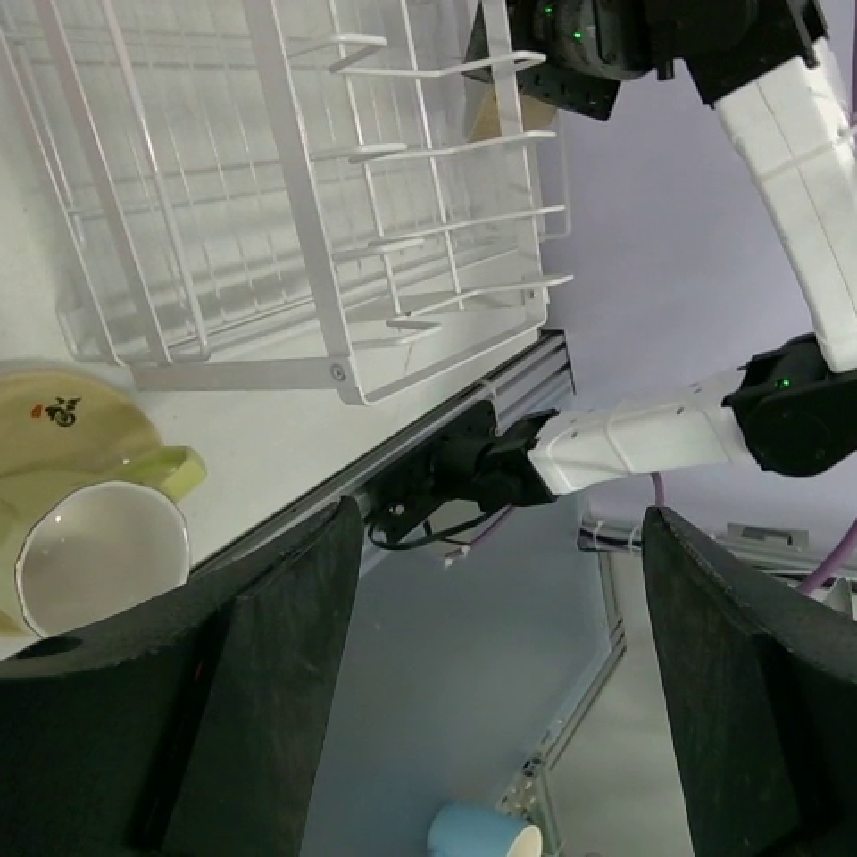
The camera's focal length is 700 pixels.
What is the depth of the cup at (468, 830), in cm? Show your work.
Real size ≈ 11.9 cm
Opposite edges: (429, 830), (538, 830)
Size in pixels = 538 − 429 = 109 px
Distance from the camera = focal length × real size / size in pixels = 700 × 11.9 / 109 = 76.4 cm
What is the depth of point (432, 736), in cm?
75.3
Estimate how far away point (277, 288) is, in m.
0.55
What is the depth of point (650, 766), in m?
1.29
